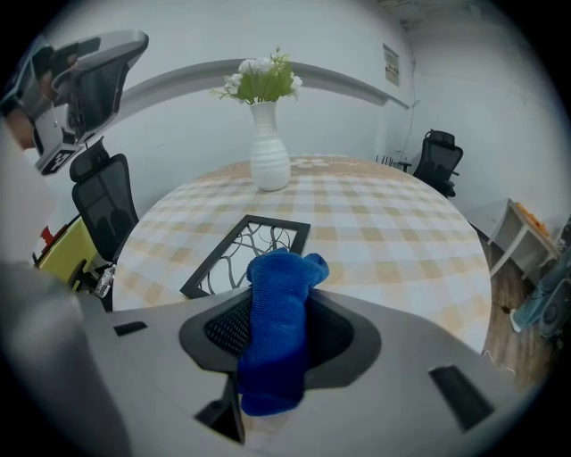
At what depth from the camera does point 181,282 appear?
0.139 m

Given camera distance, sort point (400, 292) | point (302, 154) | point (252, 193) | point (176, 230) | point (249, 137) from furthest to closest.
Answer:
point (249, 137) → point (302, 154) → point (252, 193) → point (176, 230) → point (400, 292)

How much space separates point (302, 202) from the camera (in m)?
0.274

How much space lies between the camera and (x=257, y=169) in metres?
0.293

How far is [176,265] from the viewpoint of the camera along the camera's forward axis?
161mm

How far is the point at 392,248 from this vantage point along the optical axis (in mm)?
155

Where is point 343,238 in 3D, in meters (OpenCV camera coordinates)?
(0.086, 0.022, 0.181)

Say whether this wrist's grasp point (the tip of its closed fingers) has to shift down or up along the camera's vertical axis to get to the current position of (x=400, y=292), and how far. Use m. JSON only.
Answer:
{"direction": "down", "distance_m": 0.021}

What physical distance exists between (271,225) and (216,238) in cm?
9.3

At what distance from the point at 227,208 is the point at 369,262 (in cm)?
27.6

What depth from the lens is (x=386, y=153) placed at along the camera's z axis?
164.2 cm

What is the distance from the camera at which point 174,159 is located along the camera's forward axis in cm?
85.4

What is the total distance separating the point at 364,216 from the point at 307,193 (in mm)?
138

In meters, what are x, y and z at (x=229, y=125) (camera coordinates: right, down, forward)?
(-0.437, -0.796, 0.901)

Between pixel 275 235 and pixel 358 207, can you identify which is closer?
pixel 275 235

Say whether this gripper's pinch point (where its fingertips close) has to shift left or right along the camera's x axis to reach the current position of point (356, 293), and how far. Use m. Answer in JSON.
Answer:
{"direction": "right", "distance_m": 0.082}

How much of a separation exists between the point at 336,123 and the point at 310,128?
1.134ft

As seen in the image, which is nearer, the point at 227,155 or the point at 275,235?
the point at 275,235

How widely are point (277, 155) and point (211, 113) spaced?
1.034 meters

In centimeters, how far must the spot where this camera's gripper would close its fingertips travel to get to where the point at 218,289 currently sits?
7.0

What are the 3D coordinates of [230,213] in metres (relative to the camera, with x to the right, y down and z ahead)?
(-0.107, -0.020, 0.260)

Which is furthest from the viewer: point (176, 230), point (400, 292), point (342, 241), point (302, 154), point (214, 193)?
point (302, 154)

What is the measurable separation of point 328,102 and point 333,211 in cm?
151.0

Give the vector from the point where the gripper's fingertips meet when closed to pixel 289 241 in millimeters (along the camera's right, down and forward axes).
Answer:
(15, -29, 69)

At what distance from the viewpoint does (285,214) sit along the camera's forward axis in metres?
0.241

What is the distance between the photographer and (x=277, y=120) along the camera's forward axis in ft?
3.318

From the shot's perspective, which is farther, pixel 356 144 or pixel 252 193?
pixel 356 144
